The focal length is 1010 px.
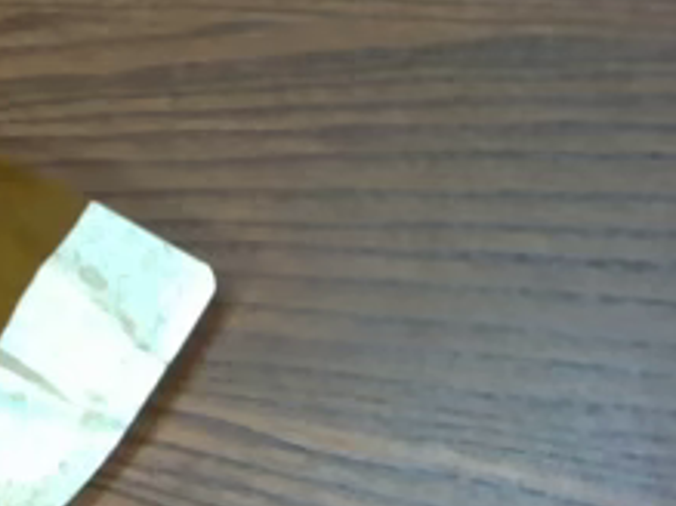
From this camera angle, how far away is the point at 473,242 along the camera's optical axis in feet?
0.92

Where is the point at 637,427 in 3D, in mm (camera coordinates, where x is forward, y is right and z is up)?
(259, 70, -41)

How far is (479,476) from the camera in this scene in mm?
260

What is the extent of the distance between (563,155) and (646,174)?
2.1cm

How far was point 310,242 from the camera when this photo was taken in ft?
0.94

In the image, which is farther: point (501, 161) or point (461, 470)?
point (501, 161)

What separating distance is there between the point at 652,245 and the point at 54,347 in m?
0.16

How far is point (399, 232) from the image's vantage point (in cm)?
28.4

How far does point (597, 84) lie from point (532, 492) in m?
0.11

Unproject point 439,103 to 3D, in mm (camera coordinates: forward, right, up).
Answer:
(296, 28, 43)

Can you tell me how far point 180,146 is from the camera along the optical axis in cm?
30.4

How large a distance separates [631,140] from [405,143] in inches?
2.31

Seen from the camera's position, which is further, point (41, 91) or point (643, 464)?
point (41, 91)

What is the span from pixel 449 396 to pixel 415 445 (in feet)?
0.05

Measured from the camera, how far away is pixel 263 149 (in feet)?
0.98

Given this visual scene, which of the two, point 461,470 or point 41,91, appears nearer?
point 461,470

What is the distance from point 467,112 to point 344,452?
101 mm

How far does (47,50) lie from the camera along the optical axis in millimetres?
324

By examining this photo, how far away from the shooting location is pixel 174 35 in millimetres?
318

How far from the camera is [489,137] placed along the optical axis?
29.0 cm

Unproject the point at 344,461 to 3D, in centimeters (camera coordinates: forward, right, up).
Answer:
(26.5, 0.0, -5.4)

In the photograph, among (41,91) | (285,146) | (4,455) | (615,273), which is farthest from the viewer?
(41,91)

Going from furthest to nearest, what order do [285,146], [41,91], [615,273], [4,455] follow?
[41,91], [285,146], [615,273], [4,455]
